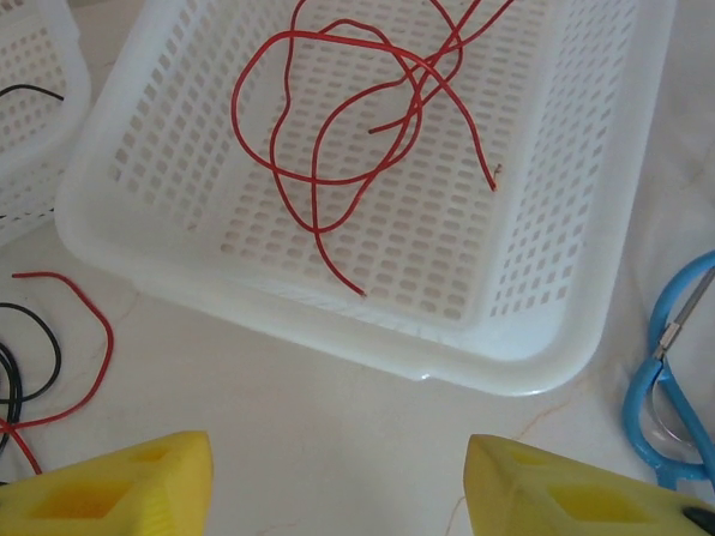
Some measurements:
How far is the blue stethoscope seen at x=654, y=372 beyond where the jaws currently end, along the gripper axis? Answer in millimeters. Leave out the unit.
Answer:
150
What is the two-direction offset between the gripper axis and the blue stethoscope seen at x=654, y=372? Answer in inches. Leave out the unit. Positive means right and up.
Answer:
7.1, -3.6
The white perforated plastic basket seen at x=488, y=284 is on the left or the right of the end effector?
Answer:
right
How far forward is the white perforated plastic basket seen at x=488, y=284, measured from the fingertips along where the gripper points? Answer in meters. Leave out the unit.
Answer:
0.196
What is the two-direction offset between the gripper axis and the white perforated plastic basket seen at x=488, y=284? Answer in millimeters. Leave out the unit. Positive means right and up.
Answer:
94, -58
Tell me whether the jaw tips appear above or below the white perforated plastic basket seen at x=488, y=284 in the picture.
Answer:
below
